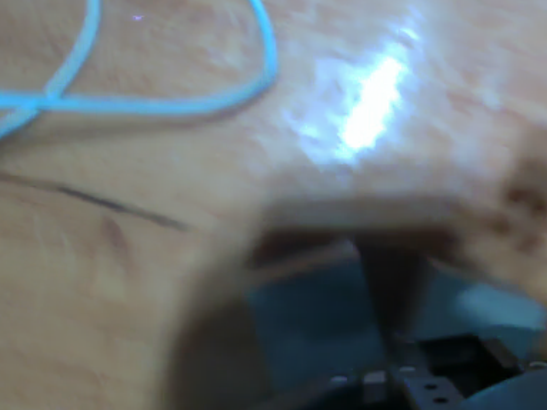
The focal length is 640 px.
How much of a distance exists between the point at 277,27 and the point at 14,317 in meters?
0.187

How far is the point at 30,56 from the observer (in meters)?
0.315

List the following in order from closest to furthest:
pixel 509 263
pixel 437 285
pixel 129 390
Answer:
pixel 437 285
pixel 509 263
pixel 129 390

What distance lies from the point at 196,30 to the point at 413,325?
0.547 ft

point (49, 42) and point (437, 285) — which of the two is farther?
point (49, 42)

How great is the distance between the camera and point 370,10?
299mm

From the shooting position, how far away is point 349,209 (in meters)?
0.308

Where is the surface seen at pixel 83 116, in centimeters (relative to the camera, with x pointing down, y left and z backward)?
(-4.2, 8.9, -31.5)

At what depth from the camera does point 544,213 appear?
30.0 cm

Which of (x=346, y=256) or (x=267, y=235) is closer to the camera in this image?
(x=346, y=256)

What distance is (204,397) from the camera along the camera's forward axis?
1.055ft

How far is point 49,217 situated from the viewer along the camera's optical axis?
0.320m

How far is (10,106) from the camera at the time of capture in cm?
31.7

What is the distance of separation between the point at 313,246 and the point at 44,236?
0.128m

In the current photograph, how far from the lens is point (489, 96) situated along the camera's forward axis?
0.297 metres

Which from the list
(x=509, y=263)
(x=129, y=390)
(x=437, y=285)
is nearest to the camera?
(x=437, y=285)

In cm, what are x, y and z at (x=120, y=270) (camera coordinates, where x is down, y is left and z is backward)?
(3.2, 7.3, -32.0)

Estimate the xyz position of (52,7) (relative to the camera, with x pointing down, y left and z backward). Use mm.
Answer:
(-91, 101, -312)

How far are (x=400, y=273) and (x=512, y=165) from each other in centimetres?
7.5

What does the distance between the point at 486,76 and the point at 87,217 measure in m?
0.200

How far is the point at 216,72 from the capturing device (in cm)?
30.7

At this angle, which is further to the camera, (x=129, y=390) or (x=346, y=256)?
(x=129, y=390)

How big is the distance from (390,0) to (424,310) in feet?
0.471
